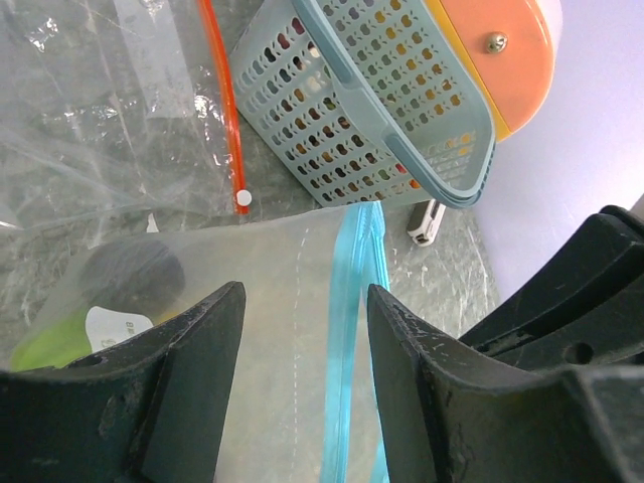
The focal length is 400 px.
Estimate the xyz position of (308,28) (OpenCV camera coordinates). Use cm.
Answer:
(-1.0, -16.9, 30.6)

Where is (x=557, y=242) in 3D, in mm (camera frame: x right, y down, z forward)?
(434, -4, 715)

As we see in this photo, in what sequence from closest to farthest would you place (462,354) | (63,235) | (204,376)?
1. (462,354)
2. (204,376)
3. (63,235)

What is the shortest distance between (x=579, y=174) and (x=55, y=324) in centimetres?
76.1

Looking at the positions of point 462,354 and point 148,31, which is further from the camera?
point 148,31

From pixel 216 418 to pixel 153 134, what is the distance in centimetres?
32.8

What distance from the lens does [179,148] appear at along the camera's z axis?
38.8 cm

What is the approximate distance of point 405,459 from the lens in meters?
0.086

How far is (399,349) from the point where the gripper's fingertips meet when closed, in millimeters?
61

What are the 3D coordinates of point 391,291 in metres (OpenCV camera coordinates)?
(0.099, 0.066, 0.551)

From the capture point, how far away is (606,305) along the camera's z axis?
0.141 meters

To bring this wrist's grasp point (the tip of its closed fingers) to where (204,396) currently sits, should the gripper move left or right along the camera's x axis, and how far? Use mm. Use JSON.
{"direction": "left", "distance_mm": 32}

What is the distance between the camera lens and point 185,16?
16.73 inches

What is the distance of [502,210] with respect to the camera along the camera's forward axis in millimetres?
772

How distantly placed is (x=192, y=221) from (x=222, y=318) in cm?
28.0

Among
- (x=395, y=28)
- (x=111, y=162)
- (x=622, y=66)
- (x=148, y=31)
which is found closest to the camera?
(x=111, y=162)

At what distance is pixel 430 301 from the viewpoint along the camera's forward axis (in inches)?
23.79

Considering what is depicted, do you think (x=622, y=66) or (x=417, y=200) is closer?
(x=417, y=200)

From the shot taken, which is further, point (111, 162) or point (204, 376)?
point (111, 162)

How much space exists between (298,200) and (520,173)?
48.3 centimetres

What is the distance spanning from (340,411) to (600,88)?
696mm

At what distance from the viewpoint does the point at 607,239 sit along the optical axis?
5.81 inches

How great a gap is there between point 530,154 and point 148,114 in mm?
644

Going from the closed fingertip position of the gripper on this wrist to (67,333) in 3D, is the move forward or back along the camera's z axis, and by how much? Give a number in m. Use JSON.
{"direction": "forward", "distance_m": 0.117}

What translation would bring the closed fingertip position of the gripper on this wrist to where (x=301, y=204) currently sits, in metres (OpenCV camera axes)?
(-0.025, -0.066, 0.327)

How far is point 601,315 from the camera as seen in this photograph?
14.1cm

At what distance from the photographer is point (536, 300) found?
160mm
